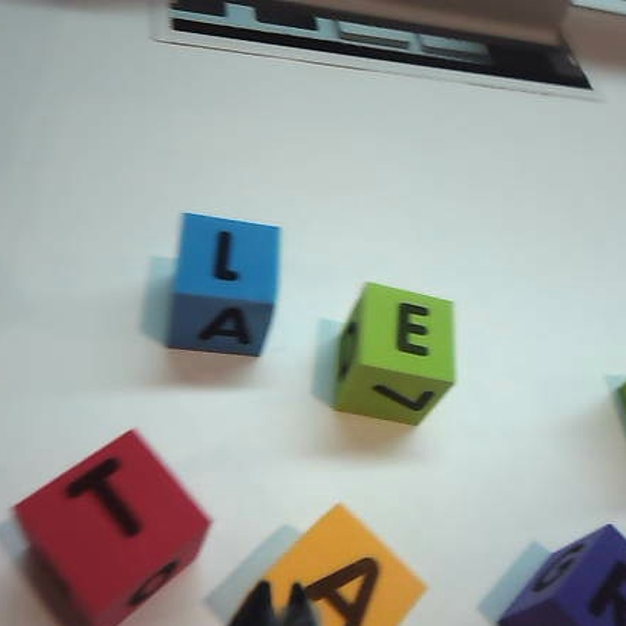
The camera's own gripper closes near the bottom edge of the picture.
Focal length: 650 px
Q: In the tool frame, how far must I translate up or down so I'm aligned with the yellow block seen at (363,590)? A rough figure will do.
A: 5in down
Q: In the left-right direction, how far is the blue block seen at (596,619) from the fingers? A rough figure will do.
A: 5in right
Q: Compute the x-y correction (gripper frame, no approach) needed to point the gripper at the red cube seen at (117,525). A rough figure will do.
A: 3in left, 4in down
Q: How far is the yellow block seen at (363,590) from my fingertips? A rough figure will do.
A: 7in
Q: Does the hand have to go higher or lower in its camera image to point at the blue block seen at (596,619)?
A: down
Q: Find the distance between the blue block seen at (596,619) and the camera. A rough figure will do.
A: 11in
